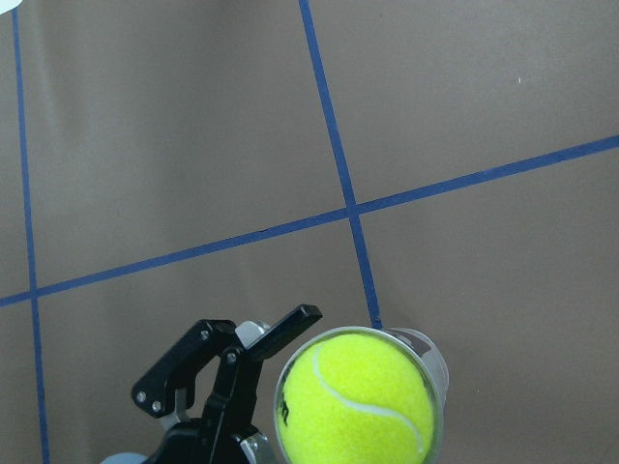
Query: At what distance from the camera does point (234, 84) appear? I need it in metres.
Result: 0.489 m
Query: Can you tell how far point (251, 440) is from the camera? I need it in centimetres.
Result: 24.7 cm
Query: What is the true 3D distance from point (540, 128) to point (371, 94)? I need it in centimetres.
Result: 15.6 cm
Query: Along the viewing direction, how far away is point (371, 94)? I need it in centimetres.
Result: 44.0 cm
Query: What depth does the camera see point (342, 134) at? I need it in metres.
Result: 0.445 m
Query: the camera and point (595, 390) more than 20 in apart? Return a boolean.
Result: false
